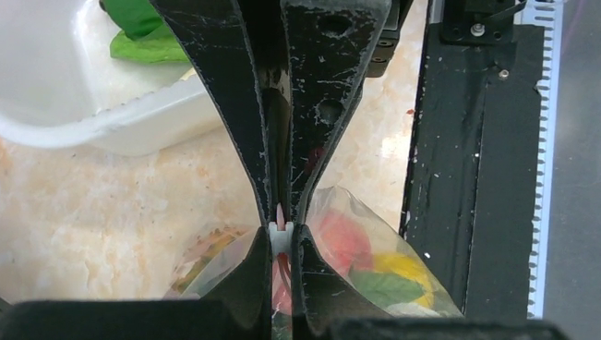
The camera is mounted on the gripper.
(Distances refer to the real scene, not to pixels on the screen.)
- How far apart, point to point, are the spot at x=547, y=217 and the spot at x=282, y=140?
- They're about 34.7 cm apart.
- i need the depth for the spot at x=577, y=61
- Maybe 40.7 cm.
- Say whether the spot at x=282, y=140 sits closer to the lens than the spot at x=547, y=217 does. (Y/N)
- Y
